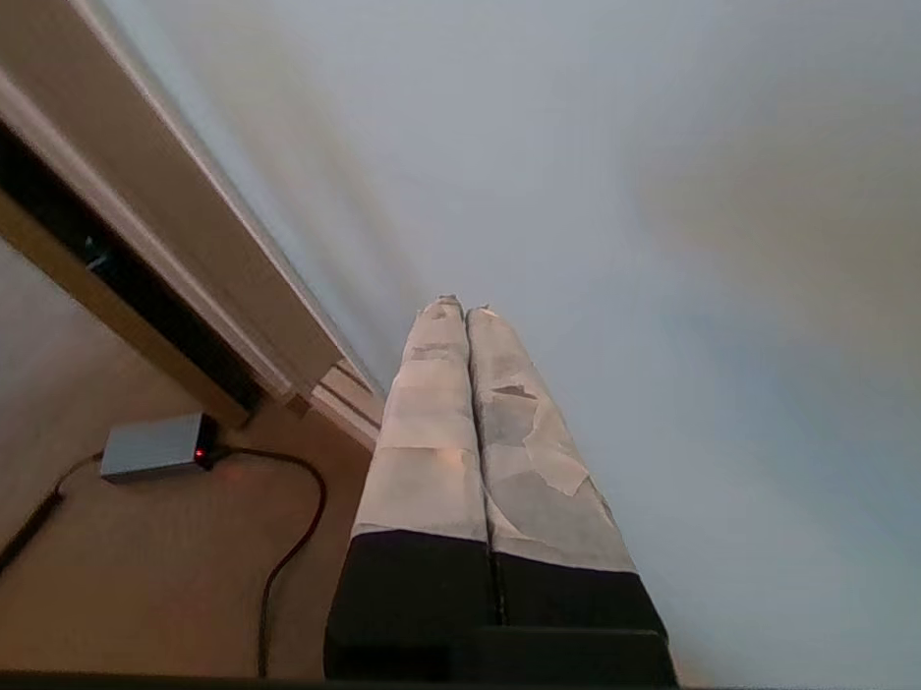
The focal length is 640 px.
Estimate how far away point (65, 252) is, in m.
0.86
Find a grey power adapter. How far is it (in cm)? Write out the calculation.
Pixel: (157, 448)
Opposite edges: (103, 457), (215, 439)
Span in the image = √((215 − 103)² + (457 − 439)²) = 113 px
True span ≈ 22.1 cm
Depth = focal length × true span / span in the image = 640 × 22.1 / 113 = 125.2 cm
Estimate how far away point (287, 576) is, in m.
1.02
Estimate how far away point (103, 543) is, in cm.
117.4
